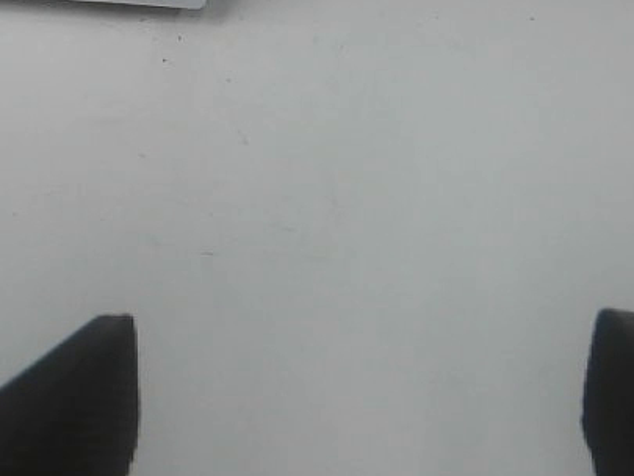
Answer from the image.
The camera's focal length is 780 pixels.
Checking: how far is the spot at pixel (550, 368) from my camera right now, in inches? ~14.6 inches.
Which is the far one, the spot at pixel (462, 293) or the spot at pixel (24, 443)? The spot at pixel (462, 293).
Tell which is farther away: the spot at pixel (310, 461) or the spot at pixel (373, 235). The spot at pixel (373, 235).
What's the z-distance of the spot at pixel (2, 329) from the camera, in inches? ~15.5 inches.
